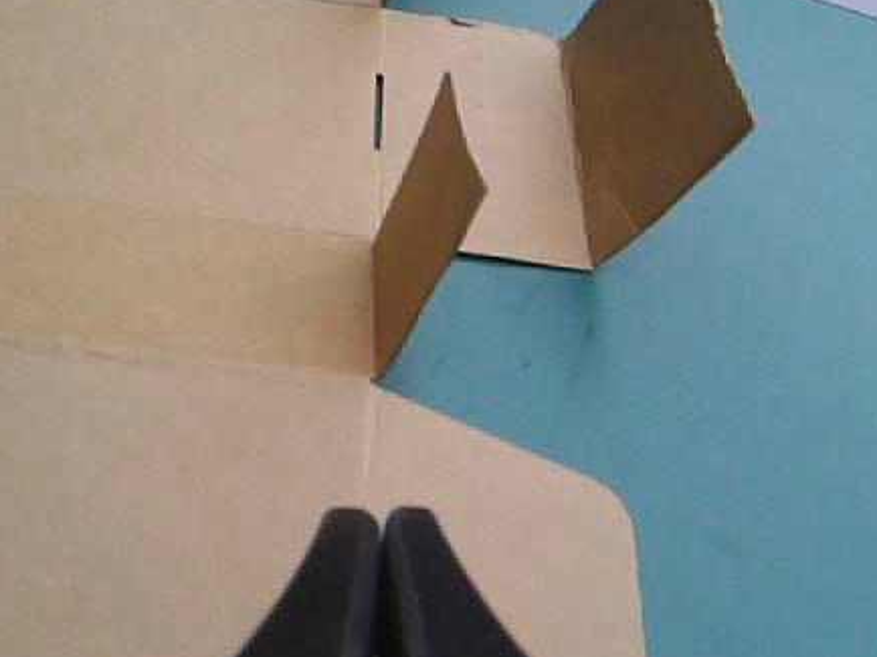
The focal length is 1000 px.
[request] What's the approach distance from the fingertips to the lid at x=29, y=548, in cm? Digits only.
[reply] 17.8
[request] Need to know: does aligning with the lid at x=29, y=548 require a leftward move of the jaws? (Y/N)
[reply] Y
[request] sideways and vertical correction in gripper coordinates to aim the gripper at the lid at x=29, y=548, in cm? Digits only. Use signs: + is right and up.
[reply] -11.3, -11.5
